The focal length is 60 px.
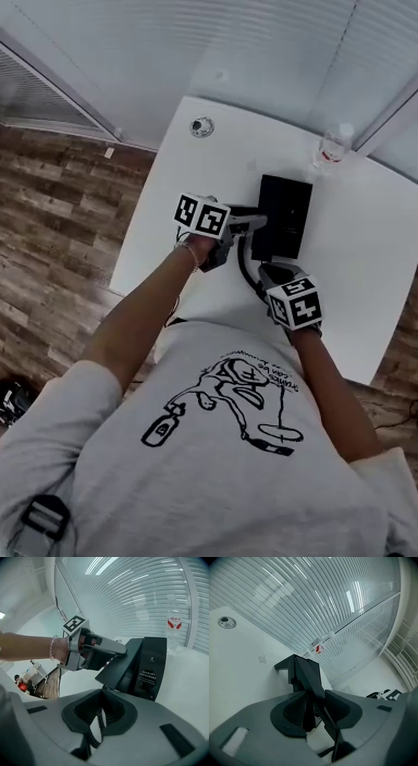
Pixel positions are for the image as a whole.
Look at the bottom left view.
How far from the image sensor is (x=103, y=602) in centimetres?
40.4

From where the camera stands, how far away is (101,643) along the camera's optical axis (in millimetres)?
139

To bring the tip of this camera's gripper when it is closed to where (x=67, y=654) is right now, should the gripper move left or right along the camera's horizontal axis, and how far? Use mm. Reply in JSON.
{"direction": "left", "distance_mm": 94}

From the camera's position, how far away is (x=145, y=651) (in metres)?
0.154

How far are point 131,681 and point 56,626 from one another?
3.064 m

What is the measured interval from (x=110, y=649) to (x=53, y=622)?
10.090 ft

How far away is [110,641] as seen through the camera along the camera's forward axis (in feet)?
0.454

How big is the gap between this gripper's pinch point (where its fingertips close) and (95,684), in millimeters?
156

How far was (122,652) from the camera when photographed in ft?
0.460

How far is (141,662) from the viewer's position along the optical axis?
0.151 m

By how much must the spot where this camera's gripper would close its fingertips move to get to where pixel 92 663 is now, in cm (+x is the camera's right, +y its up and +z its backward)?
(-2.8, 4.6, -8.3)

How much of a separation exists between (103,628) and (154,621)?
1.733 feet

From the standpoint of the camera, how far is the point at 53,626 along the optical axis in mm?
1857

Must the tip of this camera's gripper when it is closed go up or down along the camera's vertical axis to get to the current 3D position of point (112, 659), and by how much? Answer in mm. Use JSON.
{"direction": "up", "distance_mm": 54}

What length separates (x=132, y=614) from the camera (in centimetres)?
33.5

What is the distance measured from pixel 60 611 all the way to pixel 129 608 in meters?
2.939

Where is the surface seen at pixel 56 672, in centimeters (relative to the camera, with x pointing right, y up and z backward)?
(-168.7, -40.5, -183.5)

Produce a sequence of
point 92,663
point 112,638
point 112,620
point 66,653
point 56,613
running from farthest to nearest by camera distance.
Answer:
point 56,613, point 112,638, point 112,620, point 92,663, point 66,653

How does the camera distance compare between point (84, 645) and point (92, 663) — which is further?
point (92, 663)

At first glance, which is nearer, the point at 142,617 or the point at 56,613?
the point at 142,617

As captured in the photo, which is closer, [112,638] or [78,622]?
[78,622]

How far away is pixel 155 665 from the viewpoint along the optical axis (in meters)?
0.127

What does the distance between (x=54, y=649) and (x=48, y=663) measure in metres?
2.446

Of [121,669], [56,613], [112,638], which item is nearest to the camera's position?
[121,669]

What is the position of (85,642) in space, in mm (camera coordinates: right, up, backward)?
(-50, 48, -152)

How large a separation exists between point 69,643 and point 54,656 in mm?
76

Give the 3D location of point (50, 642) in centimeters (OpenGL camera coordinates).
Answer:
(-15.8, 5.3, -13.9)
